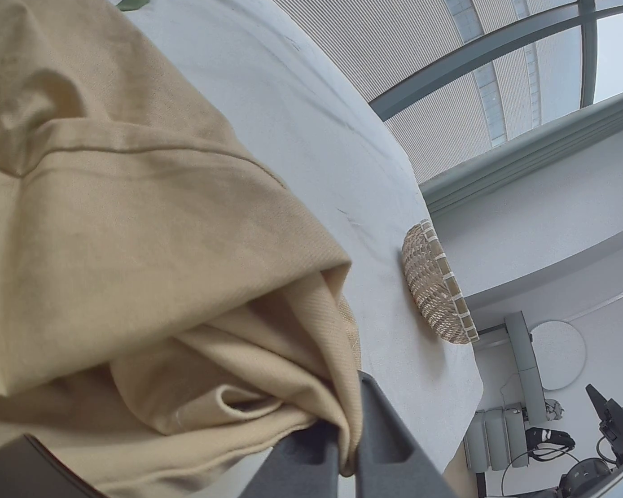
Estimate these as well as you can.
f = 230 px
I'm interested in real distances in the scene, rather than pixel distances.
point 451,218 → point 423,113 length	38.2 in
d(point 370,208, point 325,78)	18.4 in
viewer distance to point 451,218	69.1 in
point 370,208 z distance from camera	16.9 in
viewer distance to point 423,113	46.0 in
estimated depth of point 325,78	23.5 in
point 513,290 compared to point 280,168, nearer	point 280,168
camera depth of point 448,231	68.8 in
